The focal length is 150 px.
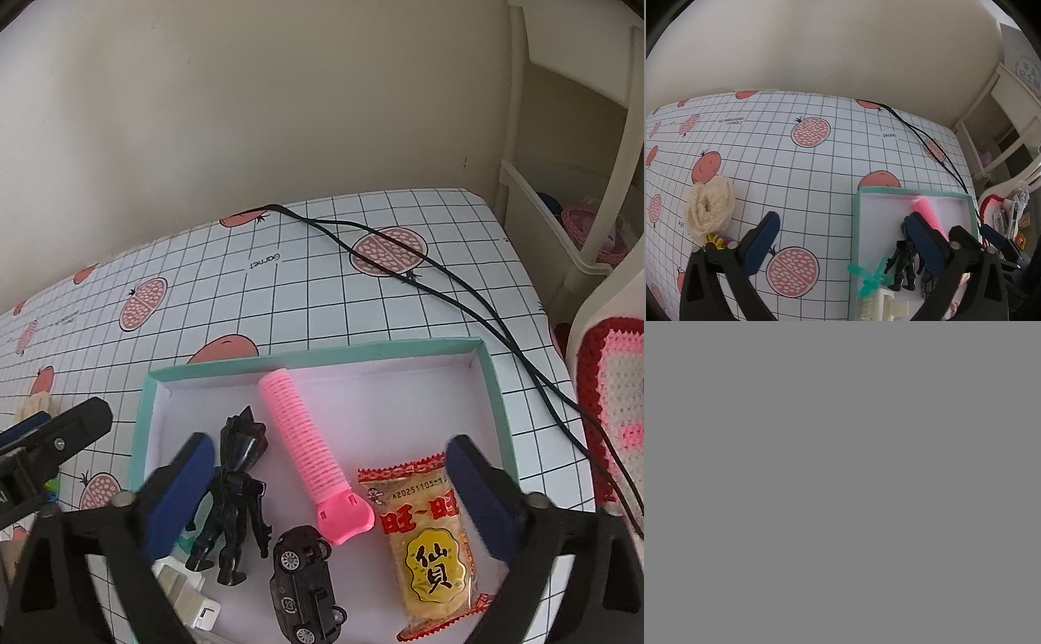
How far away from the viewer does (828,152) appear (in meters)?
0.228

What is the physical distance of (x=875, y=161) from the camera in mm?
236

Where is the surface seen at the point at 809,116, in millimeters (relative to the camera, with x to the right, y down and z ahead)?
(-61, -96, 259)

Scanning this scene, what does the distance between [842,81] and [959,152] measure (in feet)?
1.151

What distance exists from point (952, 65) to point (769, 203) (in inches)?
19.43

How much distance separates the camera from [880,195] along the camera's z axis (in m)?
0.194

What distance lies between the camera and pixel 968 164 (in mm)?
337

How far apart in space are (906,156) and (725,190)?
10.93 inches

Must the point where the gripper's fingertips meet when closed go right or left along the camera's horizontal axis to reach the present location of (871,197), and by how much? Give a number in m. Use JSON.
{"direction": "right", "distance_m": 0.037}

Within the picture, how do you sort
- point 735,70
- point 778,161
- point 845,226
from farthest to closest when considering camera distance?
point 735,70 > point 778,161 > point 845,226

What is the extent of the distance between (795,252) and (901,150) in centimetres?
23.3

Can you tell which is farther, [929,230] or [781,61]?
[781,61]

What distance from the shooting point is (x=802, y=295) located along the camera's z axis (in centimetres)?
12.8

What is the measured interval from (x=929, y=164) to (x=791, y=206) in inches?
9.88

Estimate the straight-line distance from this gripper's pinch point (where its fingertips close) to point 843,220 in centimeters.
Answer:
6.0

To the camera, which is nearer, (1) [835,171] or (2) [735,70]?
(1) [835,171]

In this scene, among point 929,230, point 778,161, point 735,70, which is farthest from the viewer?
point 735,70

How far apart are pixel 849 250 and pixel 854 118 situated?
0.222 meters

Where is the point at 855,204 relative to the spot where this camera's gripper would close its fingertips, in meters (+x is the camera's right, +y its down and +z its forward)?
(0.015, 0.008, 0.052)

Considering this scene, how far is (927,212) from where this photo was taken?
18.0 cm

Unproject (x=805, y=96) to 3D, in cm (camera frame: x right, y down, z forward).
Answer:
(-7.8, -15.3, 28.4)

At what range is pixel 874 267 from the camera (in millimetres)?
156

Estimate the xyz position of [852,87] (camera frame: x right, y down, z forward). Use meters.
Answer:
(0.023, -0.216, 0.358)

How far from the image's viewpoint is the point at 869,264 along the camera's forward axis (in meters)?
0.157

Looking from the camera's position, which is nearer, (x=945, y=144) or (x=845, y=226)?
(x=845, y=226)

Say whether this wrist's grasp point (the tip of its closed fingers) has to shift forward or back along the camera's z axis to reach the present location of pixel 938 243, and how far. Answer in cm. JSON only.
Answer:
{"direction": "back", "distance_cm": 6.6}

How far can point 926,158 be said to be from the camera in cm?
26.2
